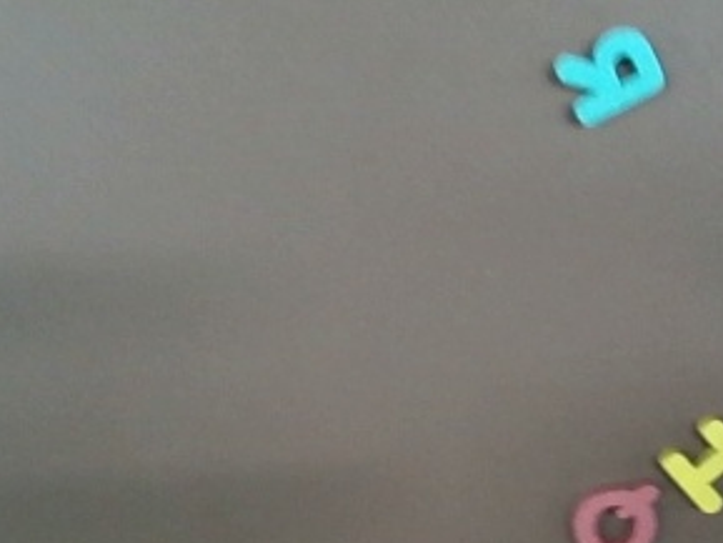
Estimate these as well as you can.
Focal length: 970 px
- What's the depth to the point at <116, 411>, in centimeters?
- 39.0 centimeters.
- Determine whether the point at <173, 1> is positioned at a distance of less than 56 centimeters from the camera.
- yes
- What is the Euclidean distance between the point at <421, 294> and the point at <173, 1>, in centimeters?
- ~13.7 centimeters
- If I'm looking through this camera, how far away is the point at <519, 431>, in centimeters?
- Estimated at 38.0 centimeters.
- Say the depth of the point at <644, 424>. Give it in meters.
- I'd estimate 0.376 meters.
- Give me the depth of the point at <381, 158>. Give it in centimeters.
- That's 36.7 centimeters.
